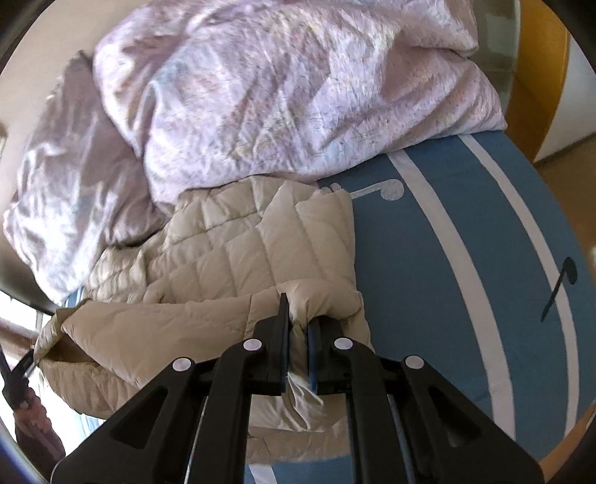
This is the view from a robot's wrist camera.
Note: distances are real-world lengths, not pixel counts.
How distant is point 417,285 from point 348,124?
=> They're about 7.2 inches apart.
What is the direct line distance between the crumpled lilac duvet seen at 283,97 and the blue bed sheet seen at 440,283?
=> Around 9.6 inches, point to point.
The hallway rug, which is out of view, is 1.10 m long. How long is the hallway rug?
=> 1.10 m long
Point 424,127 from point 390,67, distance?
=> Straight line: 3.8 inches.
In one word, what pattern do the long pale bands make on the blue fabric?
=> Stripes
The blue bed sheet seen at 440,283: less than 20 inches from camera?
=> Yes
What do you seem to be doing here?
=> I seem to be folding or handling a beige quilted jacket on a bed.
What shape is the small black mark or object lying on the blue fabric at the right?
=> It is thin and curved, with a hooked or looped upper end.
